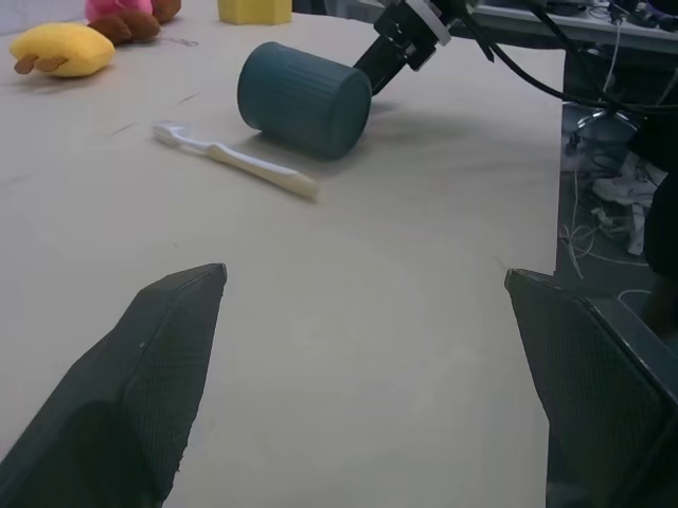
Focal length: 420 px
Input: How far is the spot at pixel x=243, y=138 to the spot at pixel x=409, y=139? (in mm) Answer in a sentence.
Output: They're about 141 millimetres apart.
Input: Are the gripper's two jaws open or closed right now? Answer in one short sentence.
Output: The gripper's jaws are wide open.
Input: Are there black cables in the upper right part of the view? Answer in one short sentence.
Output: Yes, black cables run across the upper right.
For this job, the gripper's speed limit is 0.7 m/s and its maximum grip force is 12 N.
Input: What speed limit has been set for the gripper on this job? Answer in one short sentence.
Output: The gripper's speed limit is 0.7 m/s.
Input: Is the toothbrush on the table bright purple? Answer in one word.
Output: No
